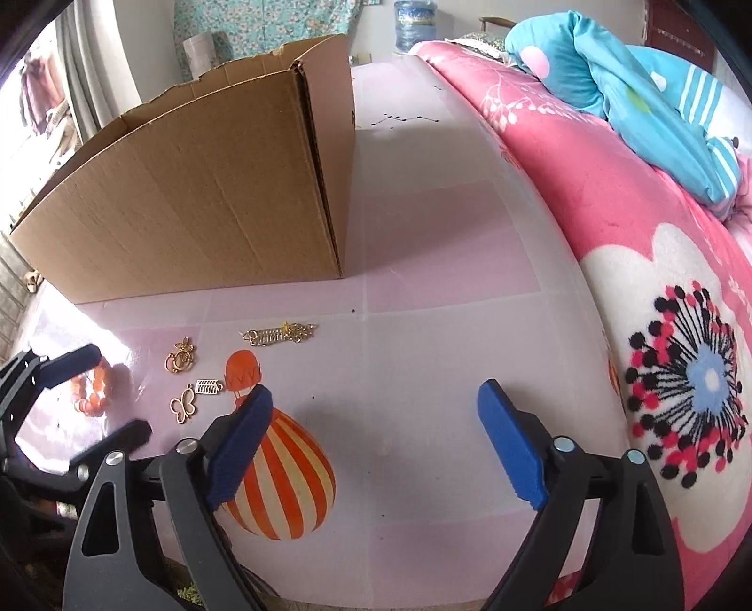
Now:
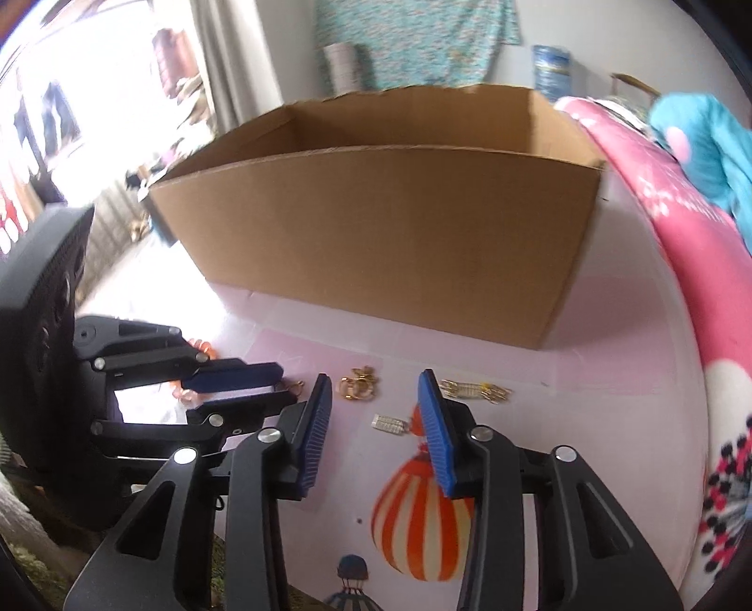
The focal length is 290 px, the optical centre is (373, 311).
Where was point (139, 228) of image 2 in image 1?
[34, 278]
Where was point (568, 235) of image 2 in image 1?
[290, 147]
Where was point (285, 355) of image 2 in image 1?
[129, 349]
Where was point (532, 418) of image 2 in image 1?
[343, 348]
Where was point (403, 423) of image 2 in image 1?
[218, 383]
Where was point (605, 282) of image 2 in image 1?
[427, 195]
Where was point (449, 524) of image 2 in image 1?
[280, 476]
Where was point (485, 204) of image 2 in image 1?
[203, 151]
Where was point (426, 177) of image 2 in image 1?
[154, 149]
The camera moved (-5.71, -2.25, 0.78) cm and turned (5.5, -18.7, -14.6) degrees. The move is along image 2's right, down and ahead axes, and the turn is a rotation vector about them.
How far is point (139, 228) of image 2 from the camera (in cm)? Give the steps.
Same point in image 1: (34, 278)
Lens distortion: too large to triangulate
Estimated depth ≈ 163.8 cm
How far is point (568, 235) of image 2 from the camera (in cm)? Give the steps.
Same point in image 1: (290, 147)
Lens distortion: too large to triangulate
Estimated depth ≈ 8.7 cm
